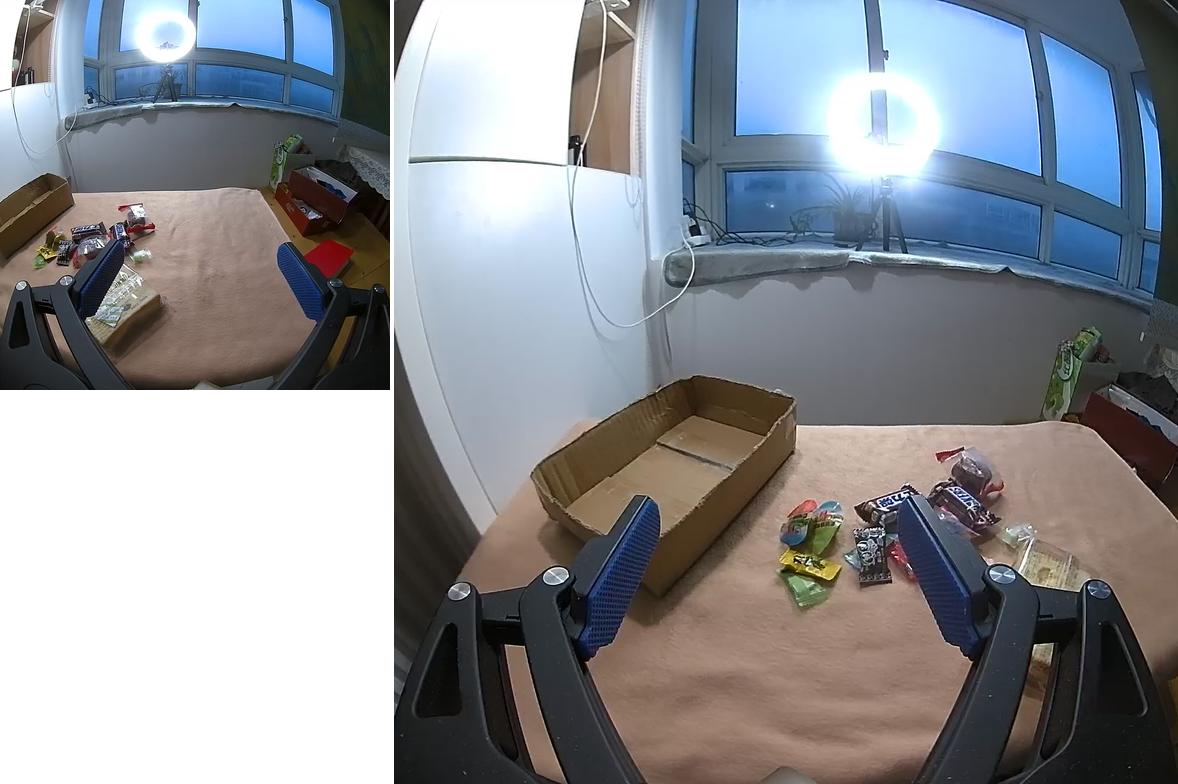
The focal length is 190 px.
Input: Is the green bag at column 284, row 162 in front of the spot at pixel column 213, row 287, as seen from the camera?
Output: Nope
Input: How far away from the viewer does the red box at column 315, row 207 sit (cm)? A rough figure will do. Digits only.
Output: 67
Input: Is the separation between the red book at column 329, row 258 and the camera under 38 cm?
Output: Nope
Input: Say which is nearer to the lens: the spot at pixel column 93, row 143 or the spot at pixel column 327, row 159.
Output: spot at pixel column 93, row 143
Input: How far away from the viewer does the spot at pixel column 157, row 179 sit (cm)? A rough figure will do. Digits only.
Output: 90
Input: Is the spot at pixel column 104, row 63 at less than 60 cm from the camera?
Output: Nope
